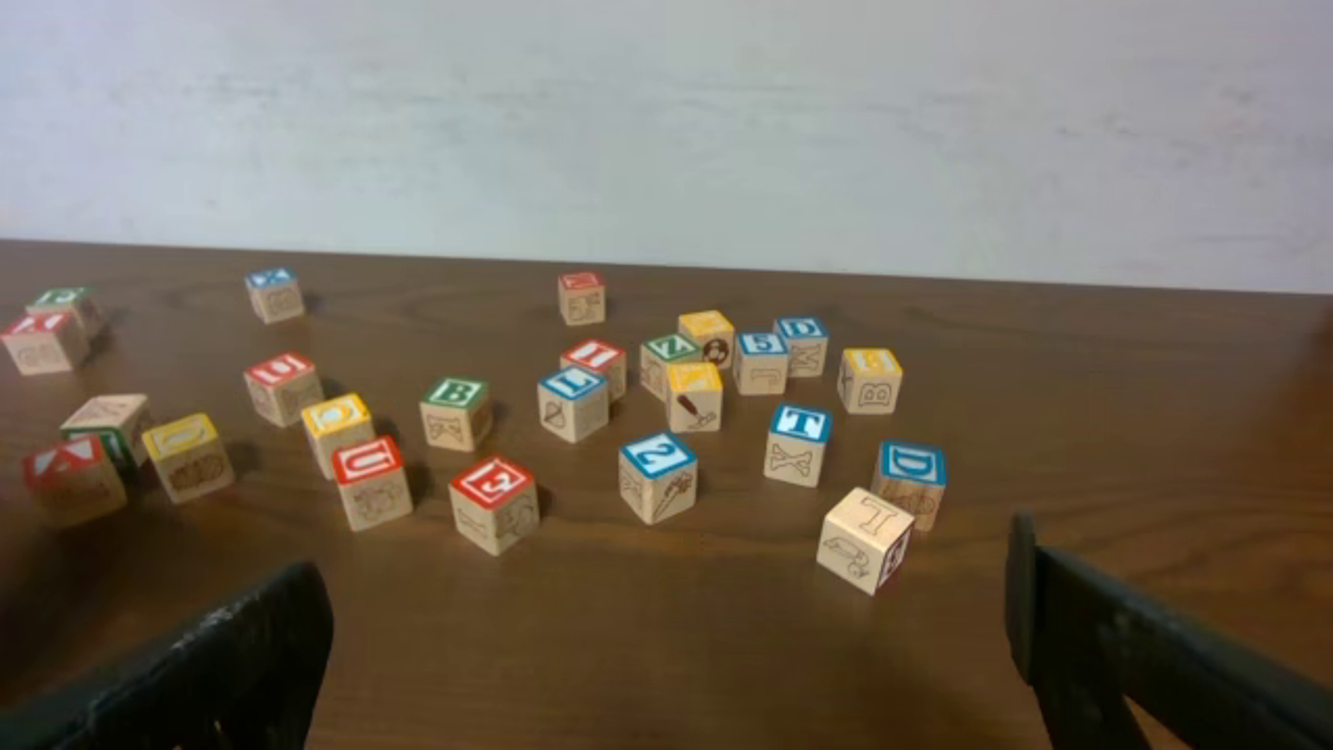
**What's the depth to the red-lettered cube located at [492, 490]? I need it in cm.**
31.4 cm

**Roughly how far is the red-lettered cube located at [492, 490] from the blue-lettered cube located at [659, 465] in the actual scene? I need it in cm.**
8.0 cm

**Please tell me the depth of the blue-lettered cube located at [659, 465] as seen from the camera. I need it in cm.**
33.1 cm

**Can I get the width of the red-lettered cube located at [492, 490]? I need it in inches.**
1.7 in

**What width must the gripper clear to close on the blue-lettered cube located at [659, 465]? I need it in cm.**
4.1 cm

